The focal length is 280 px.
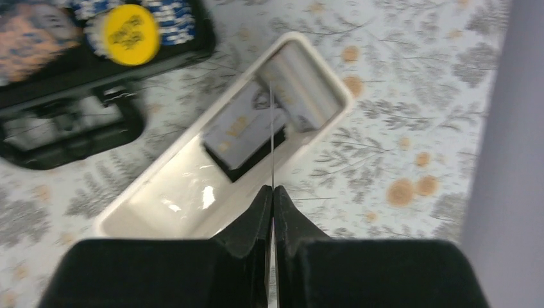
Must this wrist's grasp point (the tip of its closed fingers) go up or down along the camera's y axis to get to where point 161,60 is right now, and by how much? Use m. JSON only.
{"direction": "up", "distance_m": 0.105}

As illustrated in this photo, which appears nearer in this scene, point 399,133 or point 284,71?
point 284,71

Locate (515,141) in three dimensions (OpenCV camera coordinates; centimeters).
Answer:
(31.9, -2.1, 36.3)

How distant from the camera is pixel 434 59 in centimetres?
35.5

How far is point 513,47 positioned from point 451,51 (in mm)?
90

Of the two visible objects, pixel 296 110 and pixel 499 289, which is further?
pixel 499 289

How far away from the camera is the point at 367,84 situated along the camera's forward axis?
1.131 feet

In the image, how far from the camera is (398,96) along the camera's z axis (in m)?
0.355

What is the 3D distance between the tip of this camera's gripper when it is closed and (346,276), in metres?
0.119

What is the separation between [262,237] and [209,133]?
0.783 feet

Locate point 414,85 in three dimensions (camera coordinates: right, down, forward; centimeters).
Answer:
(18.0, -9.2, 35.6)

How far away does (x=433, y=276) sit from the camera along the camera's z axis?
0.102ft

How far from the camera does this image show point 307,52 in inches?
10.65

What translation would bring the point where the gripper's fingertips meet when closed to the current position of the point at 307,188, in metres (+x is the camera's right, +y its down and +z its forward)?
(0.043, 0.021, 0.204)

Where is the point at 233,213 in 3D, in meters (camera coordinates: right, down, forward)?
(-0.050, 0.070, 0.341)

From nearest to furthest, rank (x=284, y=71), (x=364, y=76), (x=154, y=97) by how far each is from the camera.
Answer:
(x=284, y=71) → (x=154, y=97) → (x=364, y=76)

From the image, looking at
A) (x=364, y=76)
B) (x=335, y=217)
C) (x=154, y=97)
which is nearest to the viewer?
(x=154, y=97)

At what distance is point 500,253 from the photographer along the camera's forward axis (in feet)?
1.215

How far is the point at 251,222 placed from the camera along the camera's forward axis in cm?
9.3

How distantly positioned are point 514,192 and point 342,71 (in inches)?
10.93

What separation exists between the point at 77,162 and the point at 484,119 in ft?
1.696

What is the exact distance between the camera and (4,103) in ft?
0.775

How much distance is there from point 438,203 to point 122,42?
0.428m

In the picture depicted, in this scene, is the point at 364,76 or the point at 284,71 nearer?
the point at 284,71

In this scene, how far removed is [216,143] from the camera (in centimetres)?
30.8

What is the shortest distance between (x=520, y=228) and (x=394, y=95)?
0.232 meters

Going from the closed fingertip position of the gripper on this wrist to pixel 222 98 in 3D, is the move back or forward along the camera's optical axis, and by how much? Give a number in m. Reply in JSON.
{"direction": "forward", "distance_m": 0.125}
